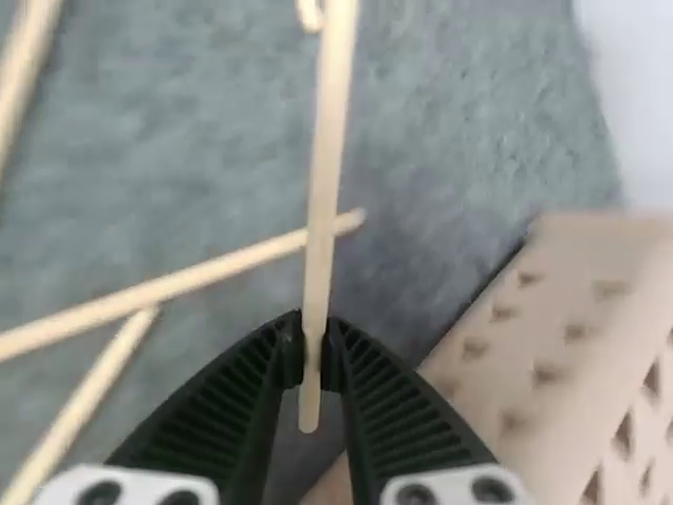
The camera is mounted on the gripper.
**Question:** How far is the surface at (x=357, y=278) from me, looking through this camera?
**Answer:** 16.4 cm

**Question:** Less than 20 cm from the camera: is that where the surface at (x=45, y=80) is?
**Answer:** yes

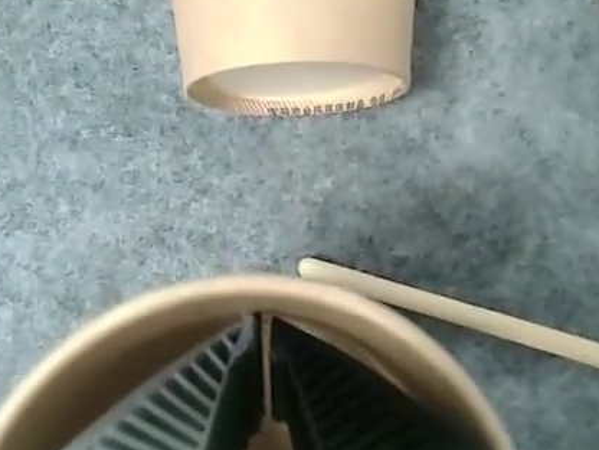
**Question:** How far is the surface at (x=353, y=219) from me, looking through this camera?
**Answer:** 16.0 cm

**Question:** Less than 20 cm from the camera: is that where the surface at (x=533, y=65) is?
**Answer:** yes

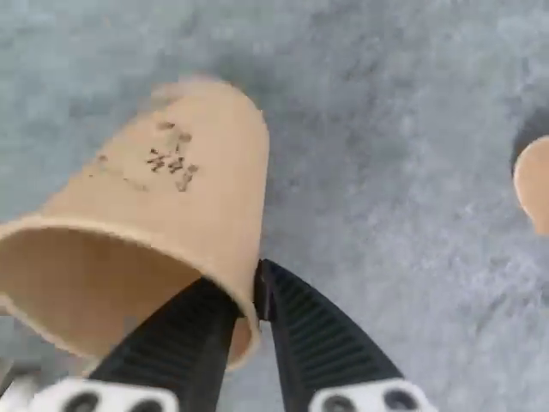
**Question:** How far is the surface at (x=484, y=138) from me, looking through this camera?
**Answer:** 22.9 cm

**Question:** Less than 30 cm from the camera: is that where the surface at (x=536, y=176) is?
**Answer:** yes

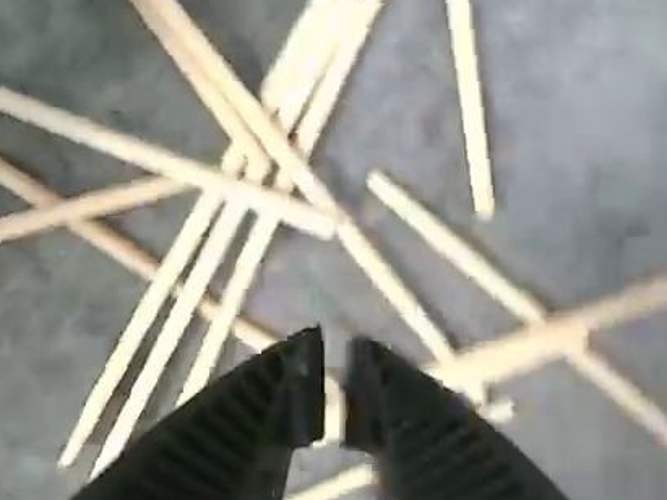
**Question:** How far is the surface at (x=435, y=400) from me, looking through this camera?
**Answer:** 10.9 cm

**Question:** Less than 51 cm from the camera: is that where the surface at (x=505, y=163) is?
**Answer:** yes

